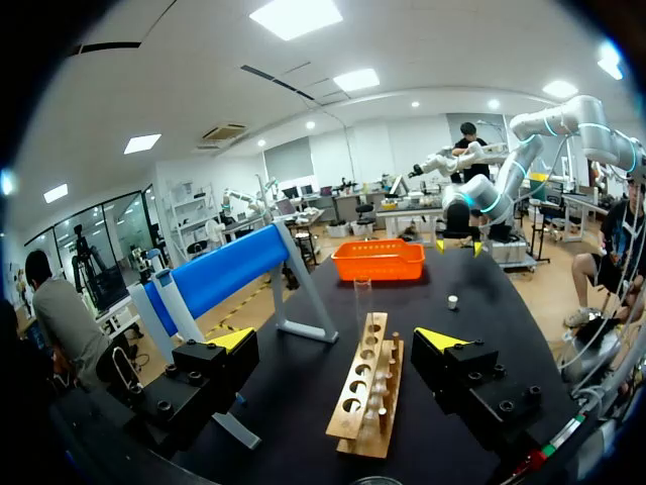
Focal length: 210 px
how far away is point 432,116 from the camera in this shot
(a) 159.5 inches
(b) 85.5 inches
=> (a) 159.5 inches
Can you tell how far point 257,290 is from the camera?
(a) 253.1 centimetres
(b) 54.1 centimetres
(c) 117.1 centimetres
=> (a) 253.1 centimetres
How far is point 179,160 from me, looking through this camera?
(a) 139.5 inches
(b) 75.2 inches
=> (a) 139.5 inches
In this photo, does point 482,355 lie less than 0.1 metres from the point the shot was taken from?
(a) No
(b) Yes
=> (b) Yes
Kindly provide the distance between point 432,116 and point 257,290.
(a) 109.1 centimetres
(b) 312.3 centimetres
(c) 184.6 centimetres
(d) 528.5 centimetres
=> (d) 528.5 centimetres
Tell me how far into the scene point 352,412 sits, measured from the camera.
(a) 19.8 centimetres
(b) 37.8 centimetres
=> (a) 19.8 centimetres
